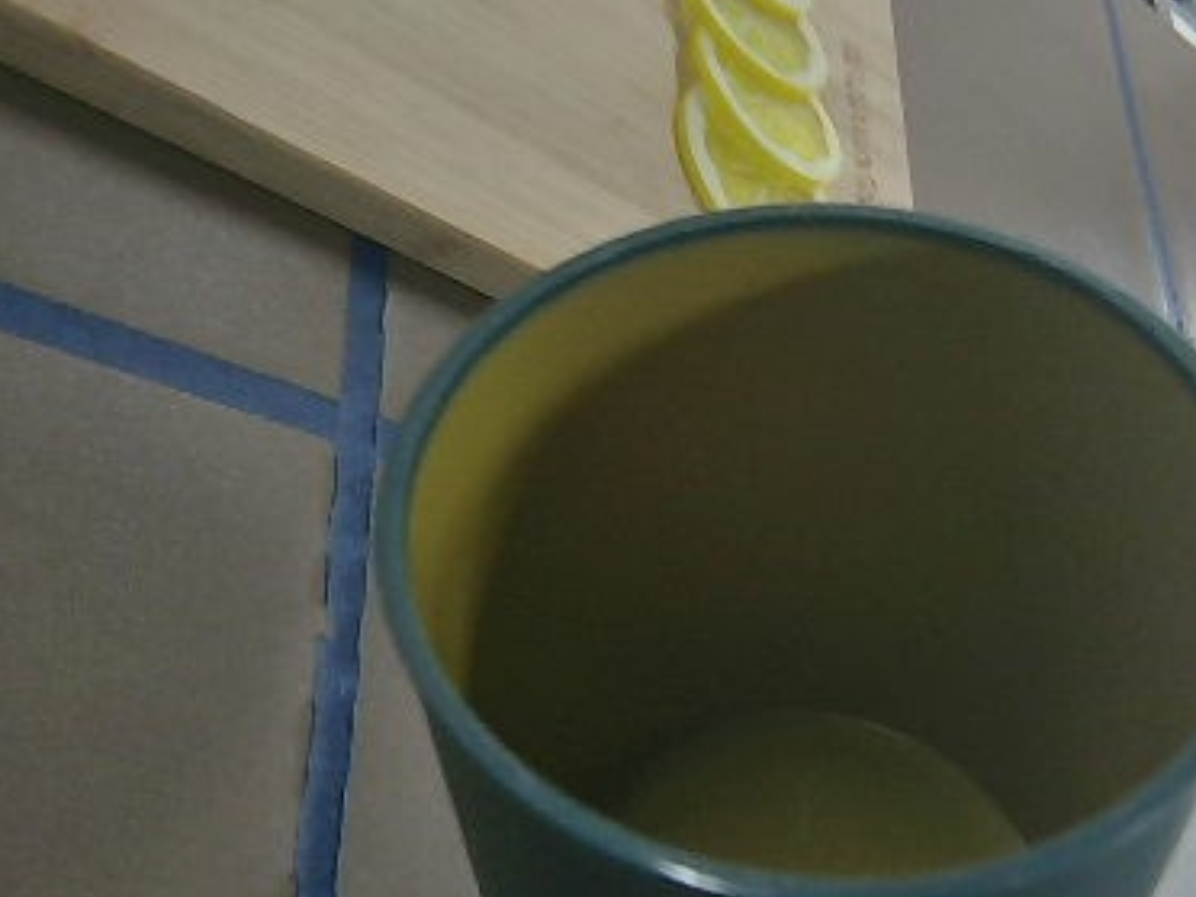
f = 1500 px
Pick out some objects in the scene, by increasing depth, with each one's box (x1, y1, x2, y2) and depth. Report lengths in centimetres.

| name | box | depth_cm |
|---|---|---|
| yellow lemon slice | [675, 84, 813, 212] | 41.3 |
| yellow lemon slice | [688, 29, 842, 190] | 43.9 |

